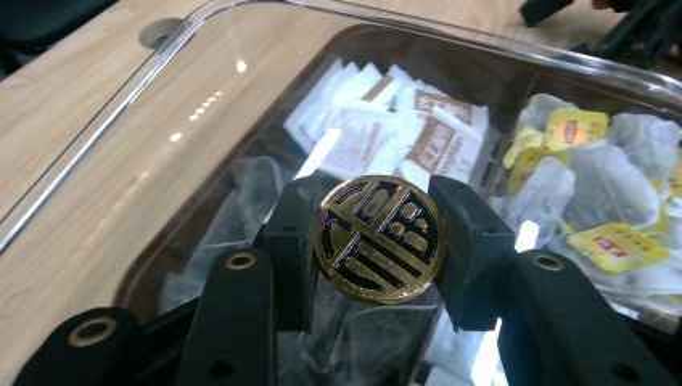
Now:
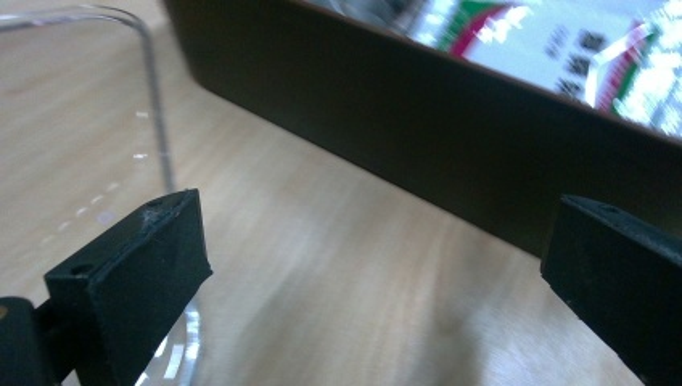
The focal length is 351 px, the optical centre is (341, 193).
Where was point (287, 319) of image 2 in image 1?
out of view
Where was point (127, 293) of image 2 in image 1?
on the gripper
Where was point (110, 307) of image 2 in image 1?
on the gripper
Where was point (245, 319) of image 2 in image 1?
out of view
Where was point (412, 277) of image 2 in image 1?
out of view
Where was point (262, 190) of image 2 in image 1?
out of view
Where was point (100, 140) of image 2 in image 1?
out of view
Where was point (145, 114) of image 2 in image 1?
out of view
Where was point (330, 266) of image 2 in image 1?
out of view
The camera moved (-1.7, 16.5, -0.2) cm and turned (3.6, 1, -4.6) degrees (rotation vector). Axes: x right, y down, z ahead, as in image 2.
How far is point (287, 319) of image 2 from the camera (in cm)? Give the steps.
Same point in image 1: out of view, so can't triangulate
Depth by eye ≈ 11.5 cm
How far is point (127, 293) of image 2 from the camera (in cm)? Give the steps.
Same point in image 1: it moves with the camera, so can't triangulate
Depth by eye ≈ 5.9 cm
